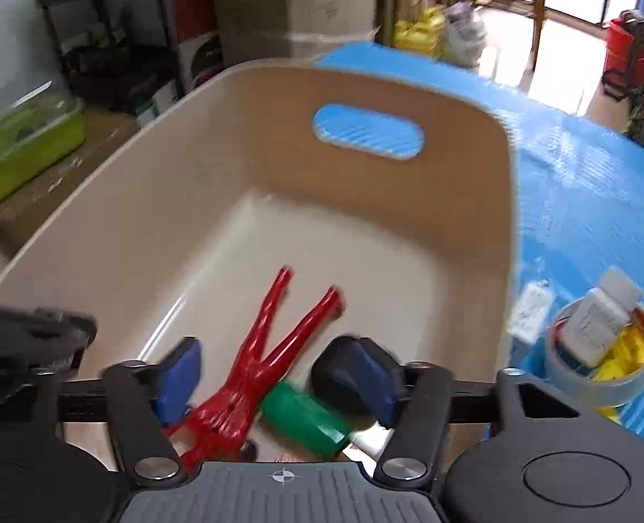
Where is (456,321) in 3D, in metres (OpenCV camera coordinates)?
(0.086, 0.038, 0.256)

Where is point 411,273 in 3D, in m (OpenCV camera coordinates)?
(0.065, 0.009, 0.299)

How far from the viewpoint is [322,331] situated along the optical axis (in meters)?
0.270

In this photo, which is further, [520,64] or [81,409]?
[520,64]

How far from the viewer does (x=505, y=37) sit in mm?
1769

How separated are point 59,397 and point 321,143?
272 mm

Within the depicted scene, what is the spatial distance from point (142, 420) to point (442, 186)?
0.260m

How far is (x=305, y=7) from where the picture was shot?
32.33 inches

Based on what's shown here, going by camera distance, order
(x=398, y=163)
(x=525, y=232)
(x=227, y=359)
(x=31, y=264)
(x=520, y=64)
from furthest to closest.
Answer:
(x=520, y=64) → (x=525, y=232) → (x=398, y=163) → (x=227, y=359) → (x=31, y=264)

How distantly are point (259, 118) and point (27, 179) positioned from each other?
71.1 cm

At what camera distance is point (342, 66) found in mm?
531

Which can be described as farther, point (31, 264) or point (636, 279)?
point (636, 279)

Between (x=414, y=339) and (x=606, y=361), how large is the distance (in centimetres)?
13.9

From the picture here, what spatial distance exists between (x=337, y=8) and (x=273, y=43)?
19.8 centimetres

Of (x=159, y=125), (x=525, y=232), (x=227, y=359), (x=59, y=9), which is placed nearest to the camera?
(x=159, y=125)

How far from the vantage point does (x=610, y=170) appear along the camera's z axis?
0.395 metres

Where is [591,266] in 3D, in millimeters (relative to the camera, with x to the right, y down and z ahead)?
(233, 6, 308)

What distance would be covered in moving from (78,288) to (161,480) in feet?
0.599

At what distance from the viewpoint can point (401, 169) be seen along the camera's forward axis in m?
0.297

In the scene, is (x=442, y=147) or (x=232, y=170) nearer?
(x=442, y=147)

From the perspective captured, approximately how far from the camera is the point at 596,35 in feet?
6.741

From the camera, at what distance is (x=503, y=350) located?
135 millimetres

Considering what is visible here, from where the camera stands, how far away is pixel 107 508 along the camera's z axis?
0.044 m
